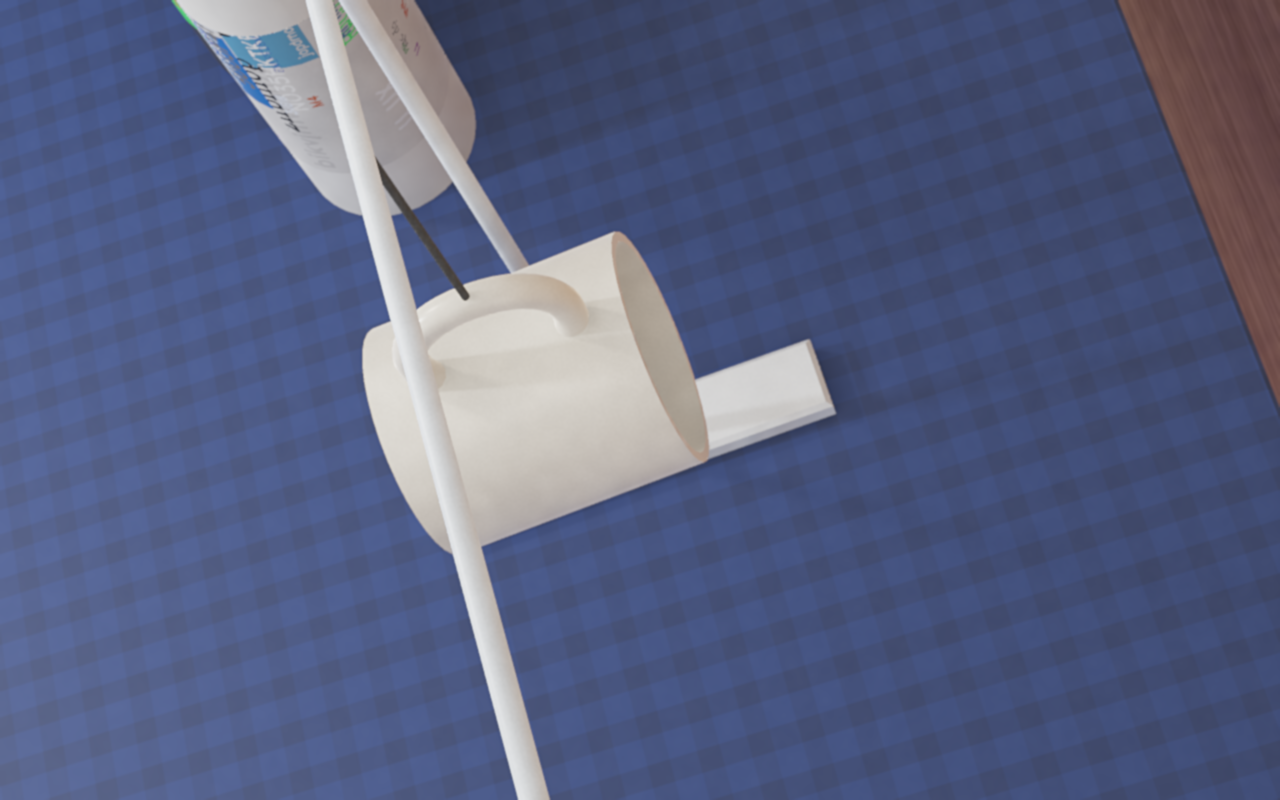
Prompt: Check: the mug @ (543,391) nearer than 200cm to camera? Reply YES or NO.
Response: YES

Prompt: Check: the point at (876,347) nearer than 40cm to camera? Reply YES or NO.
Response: NO

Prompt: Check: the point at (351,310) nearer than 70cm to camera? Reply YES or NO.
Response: NO

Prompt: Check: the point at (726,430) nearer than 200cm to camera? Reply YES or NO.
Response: YES

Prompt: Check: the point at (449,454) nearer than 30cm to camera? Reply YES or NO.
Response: NO

